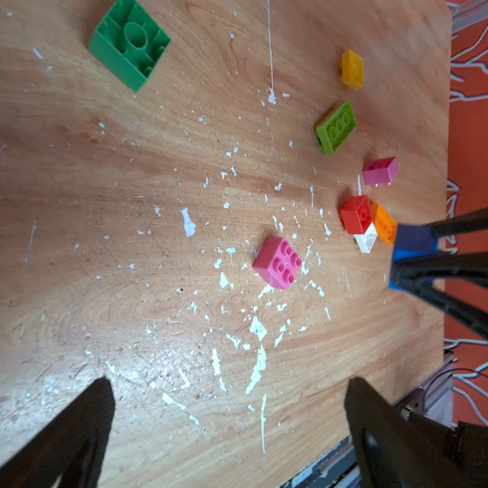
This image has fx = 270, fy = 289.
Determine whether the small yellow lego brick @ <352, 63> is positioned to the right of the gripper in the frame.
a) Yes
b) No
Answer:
a
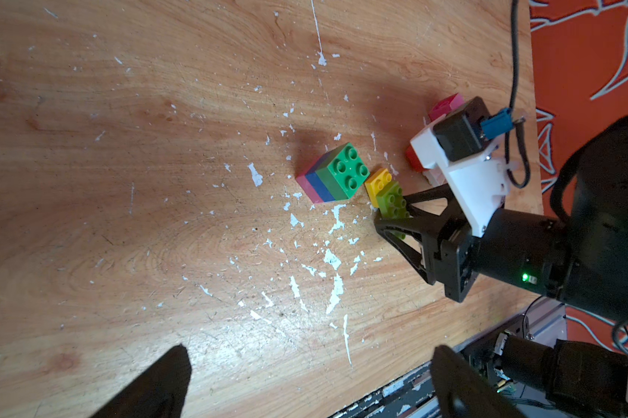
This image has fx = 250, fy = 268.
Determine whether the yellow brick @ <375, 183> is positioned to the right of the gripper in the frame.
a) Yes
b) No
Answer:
a
